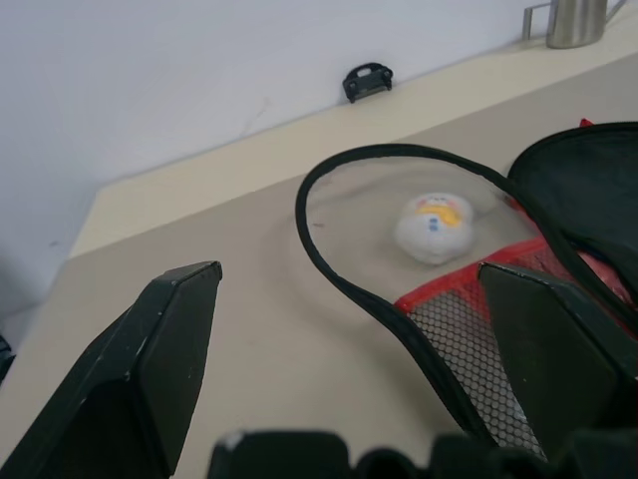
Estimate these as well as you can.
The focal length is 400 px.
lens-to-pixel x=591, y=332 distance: 6.5 centimeters
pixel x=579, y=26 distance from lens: 56.0 centimeters
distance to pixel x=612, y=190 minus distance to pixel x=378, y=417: 9.5 centimeters
